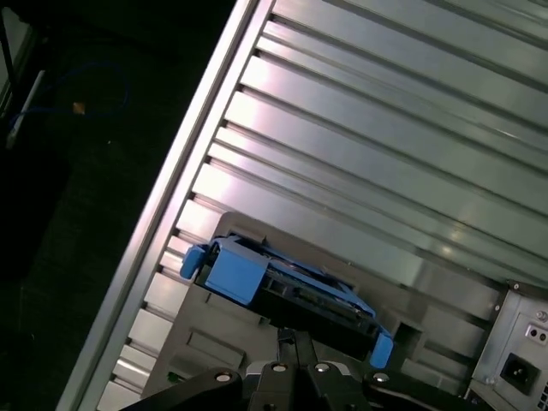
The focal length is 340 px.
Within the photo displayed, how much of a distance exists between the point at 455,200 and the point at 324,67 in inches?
7.38

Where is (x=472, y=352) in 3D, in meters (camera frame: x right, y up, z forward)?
(0.193, -0.139, 0.327)

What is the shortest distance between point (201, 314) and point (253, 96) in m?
0.223

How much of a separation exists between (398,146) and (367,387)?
27.8cm

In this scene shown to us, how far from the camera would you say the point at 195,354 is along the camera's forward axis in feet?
1.051

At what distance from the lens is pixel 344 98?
1.113 feet

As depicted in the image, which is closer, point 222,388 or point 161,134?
point 222,388

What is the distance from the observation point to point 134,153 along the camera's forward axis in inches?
46.42

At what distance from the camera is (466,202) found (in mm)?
332

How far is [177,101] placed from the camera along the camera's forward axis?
3.874 feet

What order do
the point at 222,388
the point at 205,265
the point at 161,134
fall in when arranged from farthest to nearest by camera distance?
the point at 161,134
the point at 205,265
the point at 222,388

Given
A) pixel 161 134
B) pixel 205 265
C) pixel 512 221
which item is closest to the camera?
pixel 205 265

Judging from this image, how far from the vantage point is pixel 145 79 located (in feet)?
3.905

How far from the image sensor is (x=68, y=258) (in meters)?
1.169

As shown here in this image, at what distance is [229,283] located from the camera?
177 mm

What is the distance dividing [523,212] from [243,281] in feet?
1.009

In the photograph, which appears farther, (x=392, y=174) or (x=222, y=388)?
(x=392, y=174)

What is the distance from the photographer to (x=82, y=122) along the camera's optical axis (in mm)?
1191

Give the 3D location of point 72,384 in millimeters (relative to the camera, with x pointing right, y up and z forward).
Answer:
(-203, -175, 336)

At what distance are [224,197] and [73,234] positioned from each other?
1062mm

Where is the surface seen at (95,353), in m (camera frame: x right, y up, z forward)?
(-0.180, -0.144, 0.337)

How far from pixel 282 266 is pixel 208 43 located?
1173 mm

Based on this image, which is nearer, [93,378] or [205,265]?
[205,265]
